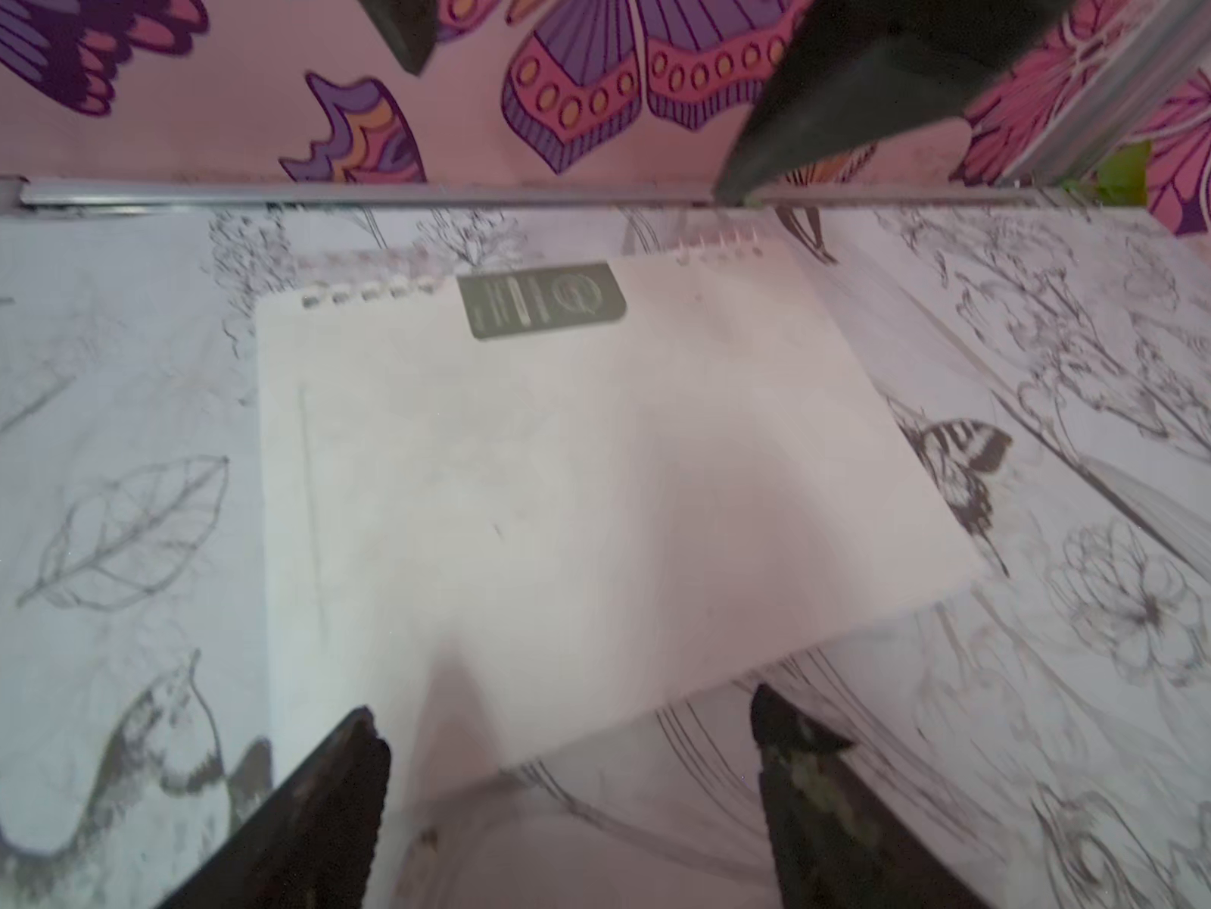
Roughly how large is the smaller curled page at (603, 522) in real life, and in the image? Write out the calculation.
Real size ≈ 21.7 cm
Endpoints: (265, 558), (935, 488)
Size in the image = √((935 − 265)² + (558 − 488)²) = 674 px
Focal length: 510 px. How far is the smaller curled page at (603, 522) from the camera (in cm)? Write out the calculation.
Depth = focal length × real size ÷ size in the image = 510 × 21.7 ÷ 674 = 16.4 cm
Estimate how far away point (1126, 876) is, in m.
0.13
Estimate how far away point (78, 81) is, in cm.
21.6
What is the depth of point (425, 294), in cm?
18.1
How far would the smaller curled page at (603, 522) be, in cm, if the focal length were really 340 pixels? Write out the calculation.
Depth = focal length × real size ÷ size in the image = 340 × 21.7 ÷ 674 = 10.9 cm
